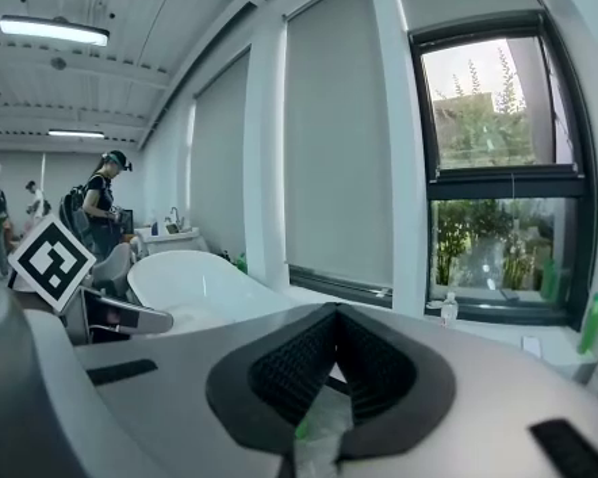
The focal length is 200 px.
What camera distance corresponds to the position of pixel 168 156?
101.03 inches

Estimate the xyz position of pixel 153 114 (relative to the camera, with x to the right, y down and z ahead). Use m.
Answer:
(-2.683, -2.053, 2.917)

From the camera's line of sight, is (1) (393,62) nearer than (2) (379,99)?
Yes

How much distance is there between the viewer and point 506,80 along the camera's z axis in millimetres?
425

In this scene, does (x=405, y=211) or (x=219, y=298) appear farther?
(x=219, y=298)

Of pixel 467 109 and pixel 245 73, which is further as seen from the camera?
pixel 245 73

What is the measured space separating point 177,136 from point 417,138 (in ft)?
9.029

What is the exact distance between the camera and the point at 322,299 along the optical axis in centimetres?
120.4

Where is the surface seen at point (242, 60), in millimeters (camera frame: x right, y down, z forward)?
(-590, -1594, 1452)

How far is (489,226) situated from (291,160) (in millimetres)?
1131

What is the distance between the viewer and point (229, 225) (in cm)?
174.8

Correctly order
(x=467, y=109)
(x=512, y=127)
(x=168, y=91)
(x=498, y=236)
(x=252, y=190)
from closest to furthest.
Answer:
(x=512, y=127) < (x=467, y=109) < (x=498, y=236) < (x=252, y=190) < (x=168, y=91)

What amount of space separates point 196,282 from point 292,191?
91.3 centimetres

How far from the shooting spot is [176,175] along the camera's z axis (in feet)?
7.603

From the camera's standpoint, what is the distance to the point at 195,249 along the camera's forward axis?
71.90 inches

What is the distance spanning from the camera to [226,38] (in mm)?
1392

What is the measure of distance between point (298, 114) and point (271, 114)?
7.25 inches

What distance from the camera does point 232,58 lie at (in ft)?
4.952

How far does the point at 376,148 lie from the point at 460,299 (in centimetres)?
85.8

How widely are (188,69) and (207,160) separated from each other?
1.261 metres

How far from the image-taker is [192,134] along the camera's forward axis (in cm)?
228.2

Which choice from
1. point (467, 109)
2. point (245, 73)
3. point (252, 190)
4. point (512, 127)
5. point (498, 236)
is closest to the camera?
point (512, 127)

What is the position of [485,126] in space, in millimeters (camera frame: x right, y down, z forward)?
(768, -451, 550)
